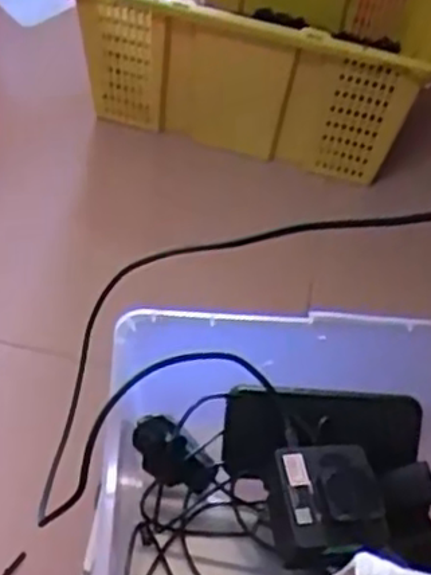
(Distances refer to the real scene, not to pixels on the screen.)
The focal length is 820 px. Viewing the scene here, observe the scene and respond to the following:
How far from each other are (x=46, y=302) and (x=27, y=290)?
0.043 m

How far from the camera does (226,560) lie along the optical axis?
671 mm

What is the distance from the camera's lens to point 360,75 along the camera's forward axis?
104.7 cm

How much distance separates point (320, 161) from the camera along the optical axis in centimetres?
119.6

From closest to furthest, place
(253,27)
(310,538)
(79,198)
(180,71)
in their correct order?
(310,538) < (253,27) < (180,71) < (79,198)

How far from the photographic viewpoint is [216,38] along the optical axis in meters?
1.085

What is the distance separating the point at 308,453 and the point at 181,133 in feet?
2.496

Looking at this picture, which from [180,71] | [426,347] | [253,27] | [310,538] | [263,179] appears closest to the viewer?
[310,538]

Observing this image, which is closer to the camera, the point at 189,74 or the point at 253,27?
the point at 253,27

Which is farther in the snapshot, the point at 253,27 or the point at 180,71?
the point at 180,71

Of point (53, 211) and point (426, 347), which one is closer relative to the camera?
point (426, 347)

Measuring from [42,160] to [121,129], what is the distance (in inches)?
6.60

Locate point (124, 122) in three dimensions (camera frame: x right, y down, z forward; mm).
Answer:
(-140, -253, 1262)

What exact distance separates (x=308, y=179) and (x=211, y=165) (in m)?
0.157

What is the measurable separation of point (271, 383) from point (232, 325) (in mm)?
76

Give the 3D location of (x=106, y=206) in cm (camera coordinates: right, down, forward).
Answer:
(-18.6, -13.9, 140.3)

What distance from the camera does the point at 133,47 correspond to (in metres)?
1.131

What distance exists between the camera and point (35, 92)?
1295 mm

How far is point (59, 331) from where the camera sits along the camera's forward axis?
1.558 m

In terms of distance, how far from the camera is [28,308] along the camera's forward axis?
1519 millimetres

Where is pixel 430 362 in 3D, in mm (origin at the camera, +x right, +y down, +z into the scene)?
(174, 61, 674)

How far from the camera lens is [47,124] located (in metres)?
1.327

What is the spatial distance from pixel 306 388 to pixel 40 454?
348mm
